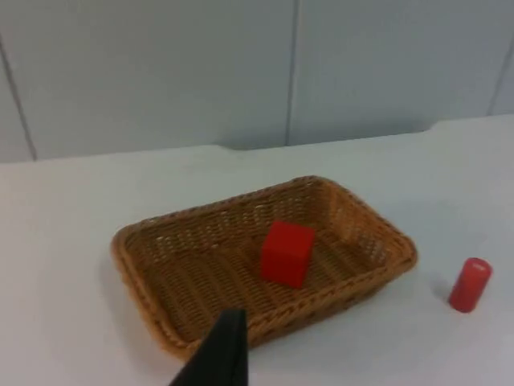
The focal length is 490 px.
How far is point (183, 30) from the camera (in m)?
0.70
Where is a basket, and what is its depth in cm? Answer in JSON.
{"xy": [216, 211], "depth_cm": 58.5}
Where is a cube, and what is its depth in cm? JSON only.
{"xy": [287, 254], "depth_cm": 52.1}
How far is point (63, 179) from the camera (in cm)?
71.2
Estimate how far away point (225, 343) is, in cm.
12.6
